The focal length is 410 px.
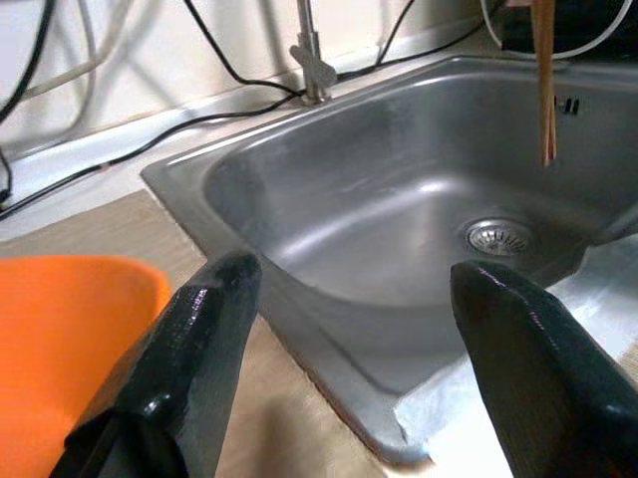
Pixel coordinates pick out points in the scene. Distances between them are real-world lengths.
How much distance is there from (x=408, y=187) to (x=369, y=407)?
0.52 metres

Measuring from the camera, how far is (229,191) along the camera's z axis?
1.491 feet

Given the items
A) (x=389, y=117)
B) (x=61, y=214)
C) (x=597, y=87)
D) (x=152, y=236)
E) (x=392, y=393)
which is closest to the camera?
(x=392, y=393)

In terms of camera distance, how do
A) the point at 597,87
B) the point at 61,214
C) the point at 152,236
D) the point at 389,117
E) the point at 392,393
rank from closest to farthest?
the point at 392,393 < the point at 152,236 < the point at 61,214 < the point at 597,87 < the point at 389,117

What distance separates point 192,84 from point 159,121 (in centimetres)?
6.6

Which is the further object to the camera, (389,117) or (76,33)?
(389,117)

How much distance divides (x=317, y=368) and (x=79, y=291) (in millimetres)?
116

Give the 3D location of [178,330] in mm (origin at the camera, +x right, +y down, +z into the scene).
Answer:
(-25, 15, 67)

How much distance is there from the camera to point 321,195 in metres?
0.57

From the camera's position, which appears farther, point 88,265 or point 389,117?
point 389,117

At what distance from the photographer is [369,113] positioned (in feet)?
1.87

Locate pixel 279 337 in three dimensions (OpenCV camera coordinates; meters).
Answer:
(-0.024, 0.052, 0.213)

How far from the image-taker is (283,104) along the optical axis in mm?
579

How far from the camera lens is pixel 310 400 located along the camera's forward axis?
6.96 inches

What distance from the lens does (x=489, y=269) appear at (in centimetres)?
9.2

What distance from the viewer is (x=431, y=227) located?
2.010 ft

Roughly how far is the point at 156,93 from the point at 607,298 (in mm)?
509

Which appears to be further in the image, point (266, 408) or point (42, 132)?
point (42, 132)

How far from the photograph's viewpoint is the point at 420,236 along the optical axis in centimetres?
59.6

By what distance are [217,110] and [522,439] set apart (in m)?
0.55

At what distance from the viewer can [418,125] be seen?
0.61 meters

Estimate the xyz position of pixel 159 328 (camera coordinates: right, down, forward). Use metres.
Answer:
(-0.029, 0.016, 0.070)

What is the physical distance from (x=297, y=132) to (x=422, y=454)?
432 mm
